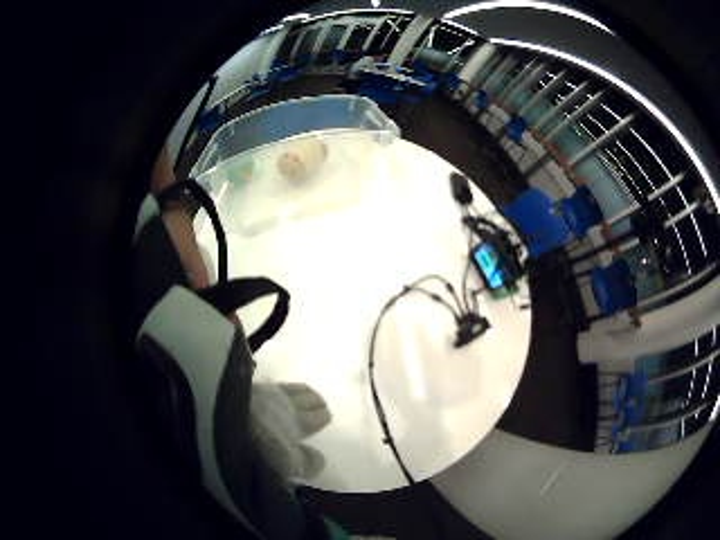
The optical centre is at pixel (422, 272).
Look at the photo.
Q1. Give me the depth of pixel (x=433, y=410). Give it in centimetres. Reply in plain English.
A1. The image puts pixel (x=433, y=410) at a depth of 28.4 cm.

Q2. Who's closer to the camera, pixel (x=408, y=235) or pixel (x=354, y=403)? Reply in plain English.
A2. Measured from the camera, the closer of pixel (x=408, y=235) and pixel (x=354, y=403) is pixel (x=354, y=403).

Q3. Can you see whether pixel (x=475, y=390) or pixel (x=430, y=415) is farther from the camera? Reply in plain English.
A3. When pixel (x=475, y=390) and pixel (x=430, y=415) are compared by camera distance, the farther is pixel (x=475, y=390).

Q4. If I'm looking through this camera, how far away is pixel (x=482, y=361)? Give it in centimetres. Reply in plain English.
A4. In camera coordinates, pixel (x=482, y=361) has a depth of 36.4 cm.

